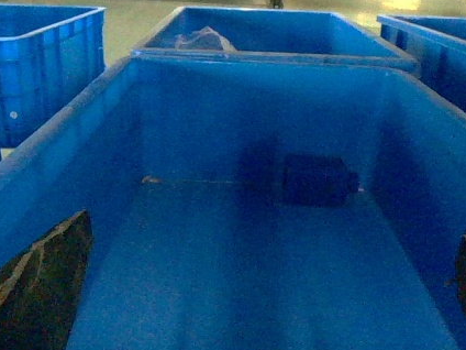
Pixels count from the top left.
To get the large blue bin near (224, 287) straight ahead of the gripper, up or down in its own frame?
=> down
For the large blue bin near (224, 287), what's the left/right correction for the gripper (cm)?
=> left: 1.8 cm
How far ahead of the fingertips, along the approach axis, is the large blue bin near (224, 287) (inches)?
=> 7.8 in
